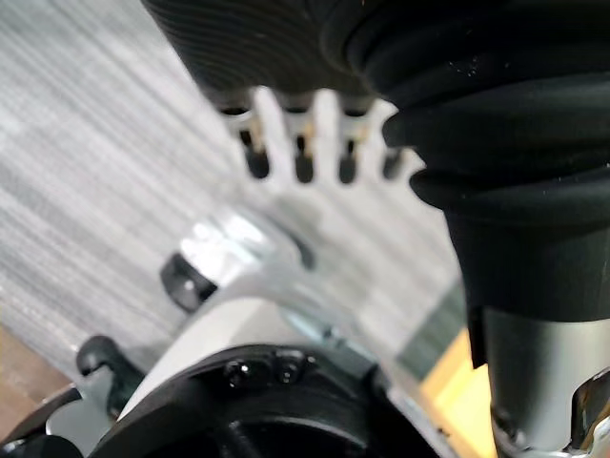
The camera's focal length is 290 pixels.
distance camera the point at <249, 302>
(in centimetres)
It's roughly 16.8 centimetres from the lens.
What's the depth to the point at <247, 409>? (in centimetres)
About 11.6 centimetres.
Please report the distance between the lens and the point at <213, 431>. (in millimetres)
I'd say 98 millimetres.
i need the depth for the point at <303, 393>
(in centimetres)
Around 11.8 centimetres.
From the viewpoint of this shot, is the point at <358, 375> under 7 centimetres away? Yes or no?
no
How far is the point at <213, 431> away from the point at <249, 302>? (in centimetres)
I'd say 7.5 centimetres.
